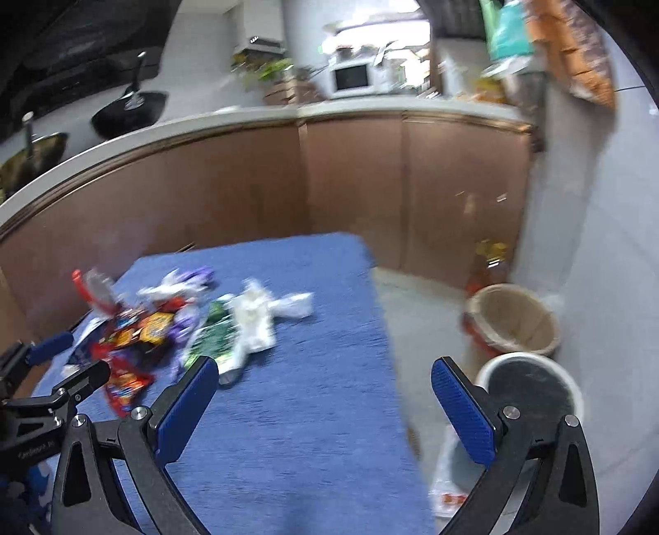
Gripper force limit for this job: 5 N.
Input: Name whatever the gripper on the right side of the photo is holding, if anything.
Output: Nothing
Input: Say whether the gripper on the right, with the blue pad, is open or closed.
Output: The gripper on the right is open.
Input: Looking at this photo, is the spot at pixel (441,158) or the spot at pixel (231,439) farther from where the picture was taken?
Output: spot at pixel (441,158)
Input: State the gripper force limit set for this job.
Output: The gripper force limit is 5 N.
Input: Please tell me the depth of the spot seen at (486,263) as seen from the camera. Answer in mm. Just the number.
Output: 727
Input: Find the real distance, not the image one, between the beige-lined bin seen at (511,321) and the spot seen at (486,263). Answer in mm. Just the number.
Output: 214
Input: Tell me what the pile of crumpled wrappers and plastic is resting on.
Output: The pile is resting on a blue cloth-like surface.
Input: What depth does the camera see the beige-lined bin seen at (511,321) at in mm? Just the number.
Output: 640
